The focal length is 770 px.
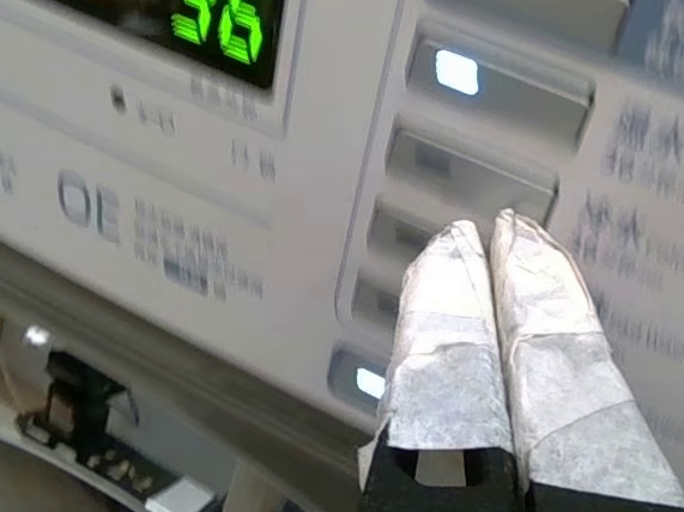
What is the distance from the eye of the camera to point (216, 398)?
178mm

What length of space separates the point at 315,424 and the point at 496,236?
0.224 ft

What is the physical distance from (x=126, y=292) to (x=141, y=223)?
2.2 centimetres

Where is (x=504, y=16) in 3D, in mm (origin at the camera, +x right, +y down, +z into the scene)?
(22, -32, 102)

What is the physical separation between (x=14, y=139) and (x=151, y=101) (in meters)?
0.042

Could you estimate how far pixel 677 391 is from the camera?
116 millimetres

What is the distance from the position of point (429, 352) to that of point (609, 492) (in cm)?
2.8

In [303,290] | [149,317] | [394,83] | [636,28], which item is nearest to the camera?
[636,28]

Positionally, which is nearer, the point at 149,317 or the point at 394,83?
the point at 394,83

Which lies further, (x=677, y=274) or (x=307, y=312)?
(x=307, y=312)

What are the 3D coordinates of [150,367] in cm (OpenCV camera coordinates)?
(-4.5, 2.6, 18.7)

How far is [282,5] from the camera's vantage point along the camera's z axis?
0.119 metres

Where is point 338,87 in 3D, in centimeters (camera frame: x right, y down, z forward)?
(0.0, -2.6, 12.1)

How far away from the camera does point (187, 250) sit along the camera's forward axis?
156mm

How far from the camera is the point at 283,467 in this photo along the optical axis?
0.590 feet

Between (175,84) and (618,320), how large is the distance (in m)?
0.084

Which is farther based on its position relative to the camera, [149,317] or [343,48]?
[149,317]

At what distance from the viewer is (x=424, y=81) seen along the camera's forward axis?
11.3 centimetres

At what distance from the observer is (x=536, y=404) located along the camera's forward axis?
0.085 metres

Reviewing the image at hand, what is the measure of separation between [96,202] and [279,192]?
47mm

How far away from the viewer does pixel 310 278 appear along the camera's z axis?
143 millimetres

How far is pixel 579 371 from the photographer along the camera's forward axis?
8.9 centimetres

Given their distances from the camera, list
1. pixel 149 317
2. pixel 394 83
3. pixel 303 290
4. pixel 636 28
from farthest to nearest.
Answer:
pixel 149 317
pixel 303 290
pixel 394 83
pixel 636 28
